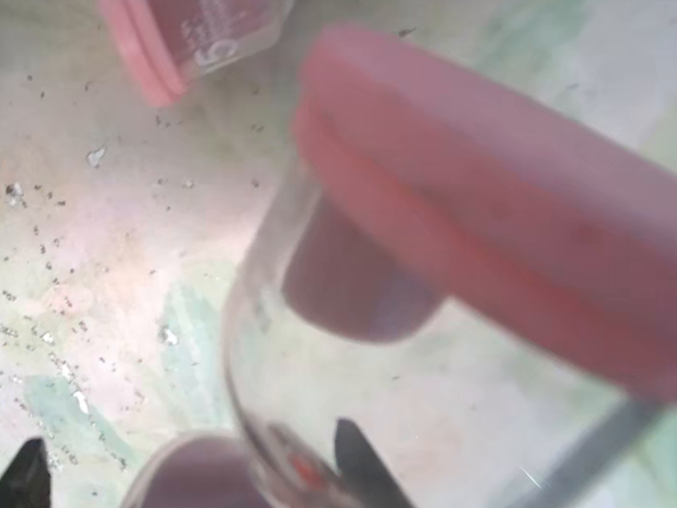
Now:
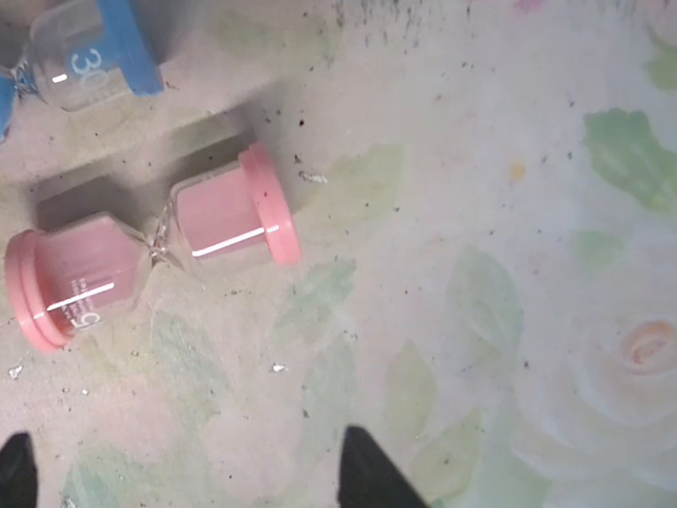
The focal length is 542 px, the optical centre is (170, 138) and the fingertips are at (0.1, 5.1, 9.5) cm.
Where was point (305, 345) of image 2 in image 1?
[508, 111]
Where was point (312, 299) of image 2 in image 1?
[524, 37]
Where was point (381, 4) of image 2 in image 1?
out of view
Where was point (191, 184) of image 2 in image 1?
out of view
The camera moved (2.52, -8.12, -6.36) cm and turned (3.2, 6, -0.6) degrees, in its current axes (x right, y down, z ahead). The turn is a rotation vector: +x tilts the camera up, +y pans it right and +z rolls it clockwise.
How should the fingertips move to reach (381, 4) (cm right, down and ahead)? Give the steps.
Same point in image 1: out of view, so can't triangulate
Depth ≈ 21.7 cm
Right of the camera ≈ 8.4 cm
Down from the camera ≈ -5.0 cm
Offset = (right, down, depth) - fingertips = (8.4, -5.0, 21.7) - (0.1, 5.1, 9.5) = (8.3, -10.1, 12.2) cm
Would closing now pinch that exact spot? no
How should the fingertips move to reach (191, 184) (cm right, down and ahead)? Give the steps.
Same point in image 1: out of view, so can't triangulate
Depth ≈ 22.0 cm
Right of the camera = (x - centre x) · depth / focal length = (191 - 170) · 22.0 / 542 = 0.9 cm
Down from the camera = (y - centre y) · depth / focal length = (184 - 138) · 22.0 / 542 = 1.9 cm
Offset = (right, down, depth) - fingertips = (0.9, 1.9, 22.0) - (0.1, 5.1, 9.5) = (0.8, -3.2, 12.5) cm
Would closing now pinch that exact spot? no
